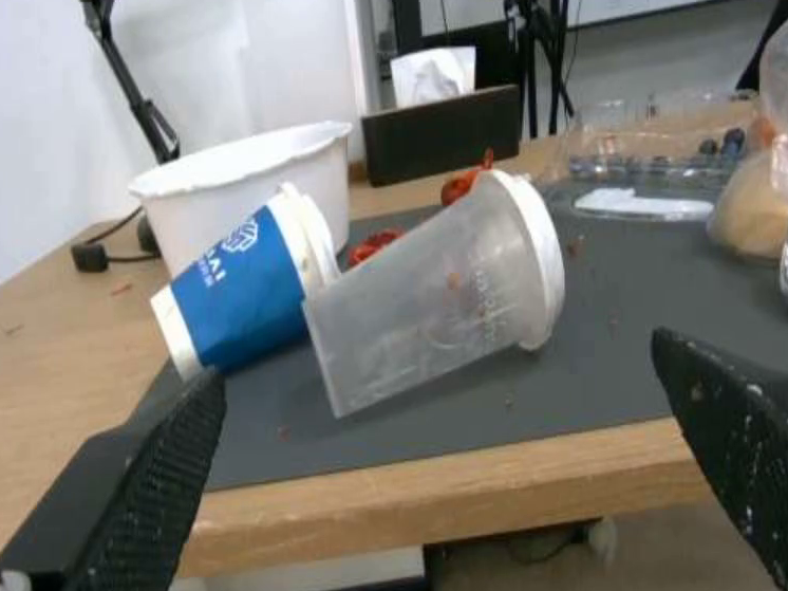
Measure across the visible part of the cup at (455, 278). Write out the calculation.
Physical size ≈ 14.8 cm
Edges: (309, 330), (559, 243)
Apparent size = √((559 - 309)² + (330 - 243)²) = 265 px
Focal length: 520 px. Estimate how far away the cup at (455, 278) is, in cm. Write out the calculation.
Distance from the camera = focal length × physical size / apparent size = 520 × 14.8 / 265 = 29.0 cm
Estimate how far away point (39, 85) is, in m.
0.818
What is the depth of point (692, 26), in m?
2.524
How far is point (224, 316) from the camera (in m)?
0.360
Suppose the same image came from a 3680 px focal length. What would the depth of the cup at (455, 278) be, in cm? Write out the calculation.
Distance from the camera = focal length × physical size / apparent size = 3680 × 14.8 / 265 = 205.5 cm
